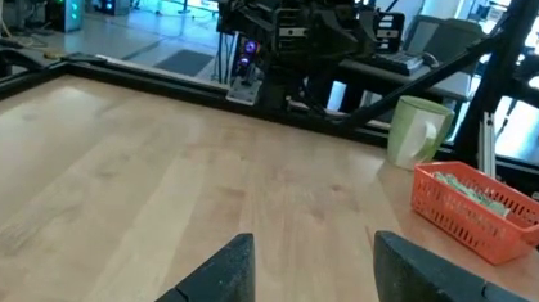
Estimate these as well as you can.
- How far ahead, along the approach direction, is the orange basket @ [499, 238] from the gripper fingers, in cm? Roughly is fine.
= 30
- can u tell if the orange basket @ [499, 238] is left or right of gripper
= right
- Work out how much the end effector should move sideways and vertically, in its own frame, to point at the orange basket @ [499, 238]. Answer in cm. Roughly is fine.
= 23 to the right, then 16 down
